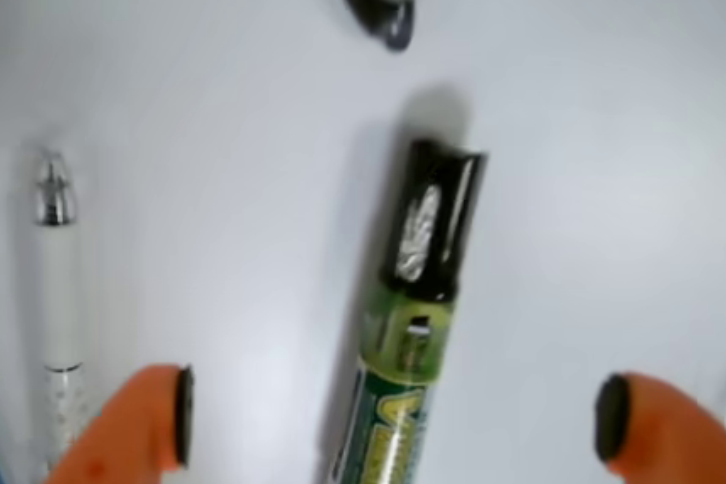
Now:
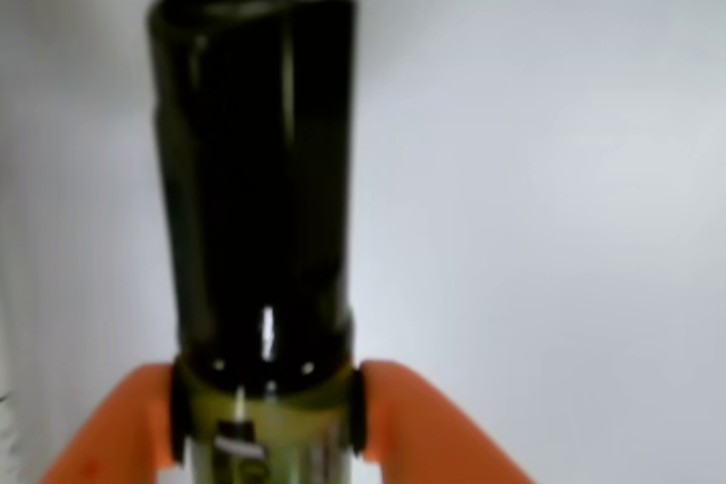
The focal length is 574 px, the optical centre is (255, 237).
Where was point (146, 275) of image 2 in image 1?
[189, 276]
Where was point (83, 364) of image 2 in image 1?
[140, 344]
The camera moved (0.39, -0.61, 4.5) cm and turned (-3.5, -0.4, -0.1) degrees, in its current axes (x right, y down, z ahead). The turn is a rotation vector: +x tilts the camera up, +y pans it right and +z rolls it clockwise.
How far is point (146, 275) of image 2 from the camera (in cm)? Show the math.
Same point in image 1: (189, 276)
Lens distortion: small
Corrected for the turn = (189, 276) rotated by (3.5, 0.4, 0.1) degrees = (193, 241)
Shift in x = 193 - 146 = 47 px
Pixels from centre = 193 - 255 = -62 px
Depth = (focal length * move right - pixels from centre * move ahead) / shift = (574 * 0.39 - (-62) * 4.5) / 47 = (223.86 - (-279)) / 47 = 502.86 / 47 = 10.7 cm
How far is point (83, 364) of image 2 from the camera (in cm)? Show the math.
Same point in image 1: (140, 344)
Lens distortion: small
Corrected for the turn = (140, 344) rotated by (3.5, 0.4, 0.1) degrees = (145, 308)
Shift in x = 145 - 83 = 62 px
Pixels from centre = 145 - 255 = -110 px
Depth = (focal length * move right - pixels from centre * move ahead) / shift = (574 * 0.39 - (-110) * 4.5) / 62 = (223.86 - (-495)) / 62 = 718.86 / 62 = 11.6 cm
